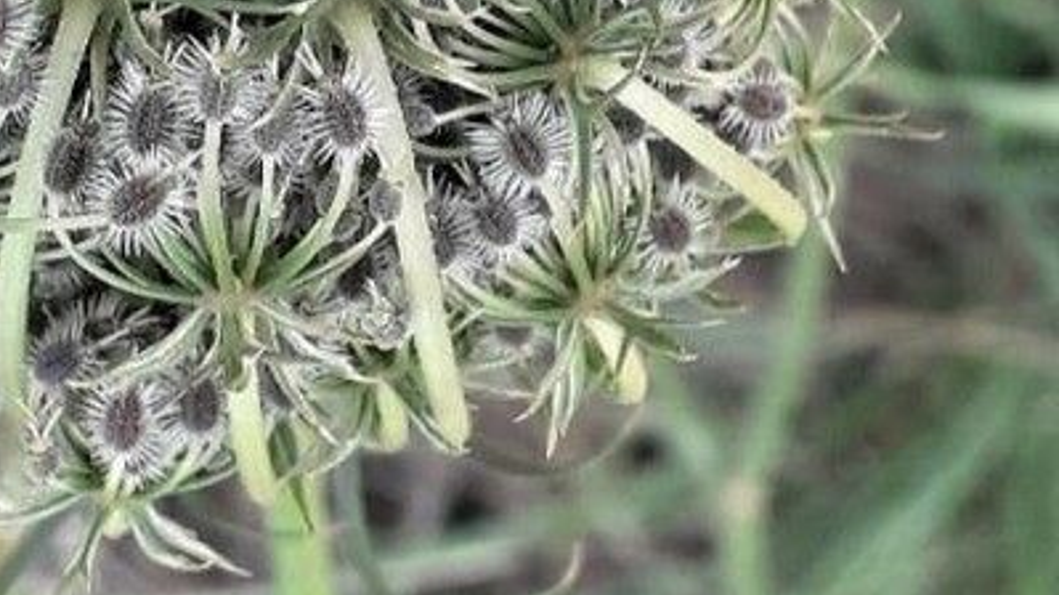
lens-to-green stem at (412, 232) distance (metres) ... 0.120
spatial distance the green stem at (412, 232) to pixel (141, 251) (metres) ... 0.010
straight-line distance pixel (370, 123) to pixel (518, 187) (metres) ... 0.007
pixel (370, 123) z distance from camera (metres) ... 0.119
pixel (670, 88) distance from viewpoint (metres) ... 0.127
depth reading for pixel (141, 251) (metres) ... 0.123
